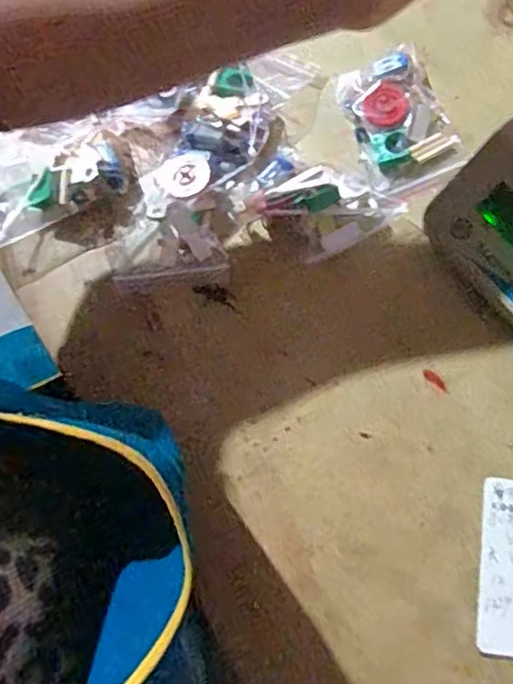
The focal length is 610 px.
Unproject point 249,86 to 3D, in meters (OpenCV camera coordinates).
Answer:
(-0.004, -0.191, 0.441)

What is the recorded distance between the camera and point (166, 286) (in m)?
0.43

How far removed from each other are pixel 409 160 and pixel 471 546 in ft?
0.84

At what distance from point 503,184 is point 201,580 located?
30.4cm

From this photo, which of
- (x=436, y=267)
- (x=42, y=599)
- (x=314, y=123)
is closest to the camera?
(x=42, y=599)

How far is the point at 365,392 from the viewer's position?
39.2 cm

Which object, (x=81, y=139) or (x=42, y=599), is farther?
(x=81, y=139)

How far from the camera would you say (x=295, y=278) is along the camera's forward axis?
413mm

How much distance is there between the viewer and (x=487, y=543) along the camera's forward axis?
0.35m

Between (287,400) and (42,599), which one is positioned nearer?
(42,599)

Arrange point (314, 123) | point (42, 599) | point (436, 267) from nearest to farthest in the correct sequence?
point (42, 599)
point (436, 267)
point (314, 123)

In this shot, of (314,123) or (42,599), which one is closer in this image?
(42,599)

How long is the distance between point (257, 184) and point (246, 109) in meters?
0.06

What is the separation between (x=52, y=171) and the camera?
448 millimetres

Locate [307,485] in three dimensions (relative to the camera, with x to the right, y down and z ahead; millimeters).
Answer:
(35, 84, 390)

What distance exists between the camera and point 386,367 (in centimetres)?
39.3

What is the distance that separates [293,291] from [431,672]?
0.23 m

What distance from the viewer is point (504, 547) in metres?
0.35

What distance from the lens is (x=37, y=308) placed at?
456 millimetres

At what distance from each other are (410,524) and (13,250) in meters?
0.33

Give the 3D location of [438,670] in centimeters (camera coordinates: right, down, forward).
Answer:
(10.3, 17.6, 35.1)

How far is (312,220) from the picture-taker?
1.332 feet

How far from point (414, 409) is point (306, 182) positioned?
167mm
